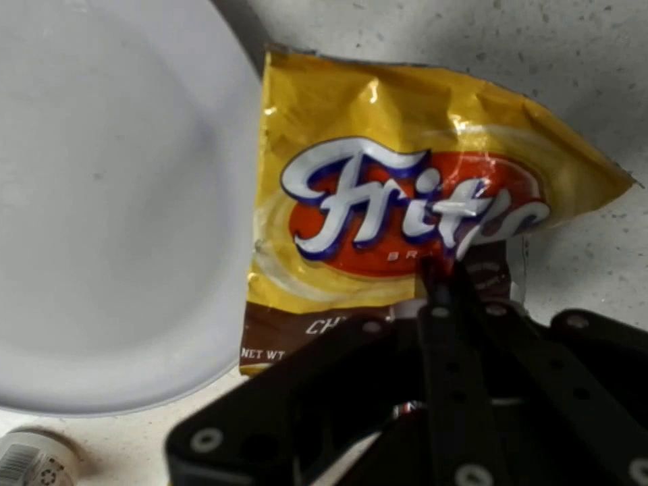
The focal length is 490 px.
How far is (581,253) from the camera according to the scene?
0.230 meters

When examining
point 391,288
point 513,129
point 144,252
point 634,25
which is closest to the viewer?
point 513,129

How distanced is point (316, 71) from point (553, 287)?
0.179m

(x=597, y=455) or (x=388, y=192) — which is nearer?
(x=597, y=455)

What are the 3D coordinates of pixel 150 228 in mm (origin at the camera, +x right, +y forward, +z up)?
(-81, 235, 7)

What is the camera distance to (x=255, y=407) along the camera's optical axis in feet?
0.308

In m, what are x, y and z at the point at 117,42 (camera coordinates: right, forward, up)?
(-0.080, 0.195, 0.078)

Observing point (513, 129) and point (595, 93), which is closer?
point (513, 129)

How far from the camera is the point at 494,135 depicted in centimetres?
12.3

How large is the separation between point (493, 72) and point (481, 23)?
0.063ft

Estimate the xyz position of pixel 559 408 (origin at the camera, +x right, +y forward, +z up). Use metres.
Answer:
(0.040, 0.082, -0.028)

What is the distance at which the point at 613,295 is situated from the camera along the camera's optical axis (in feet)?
0.789

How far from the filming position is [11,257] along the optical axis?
249mm

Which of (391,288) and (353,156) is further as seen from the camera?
(391,288)

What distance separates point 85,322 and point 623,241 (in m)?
0.272

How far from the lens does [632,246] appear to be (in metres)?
0.226

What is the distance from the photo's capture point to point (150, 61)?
0.198 metres

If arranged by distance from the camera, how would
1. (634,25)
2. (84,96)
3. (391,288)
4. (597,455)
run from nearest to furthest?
1. (597,455)
2. (391,288)
3. (634,25)
4. (84,96)

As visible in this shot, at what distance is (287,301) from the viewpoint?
0.526ft

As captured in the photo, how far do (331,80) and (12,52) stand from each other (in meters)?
0.151

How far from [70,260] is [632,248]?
0.888ft

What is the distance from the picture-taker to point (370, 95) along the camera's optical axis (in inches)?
4.78

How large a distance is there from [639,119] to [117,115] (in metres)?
0.217
